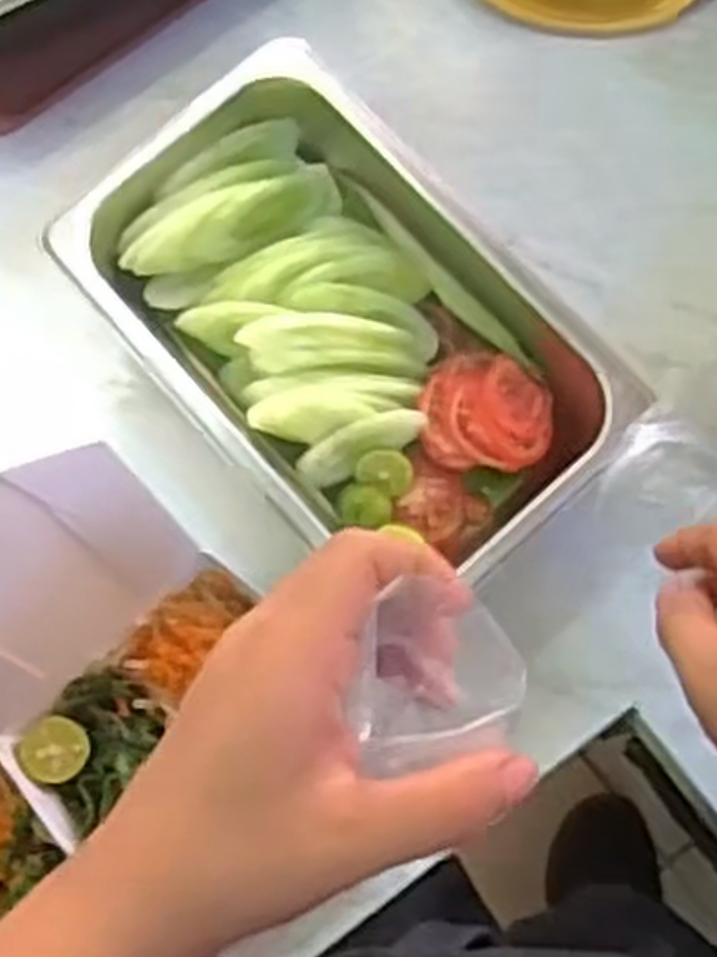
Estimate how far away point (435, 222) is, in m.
0.58
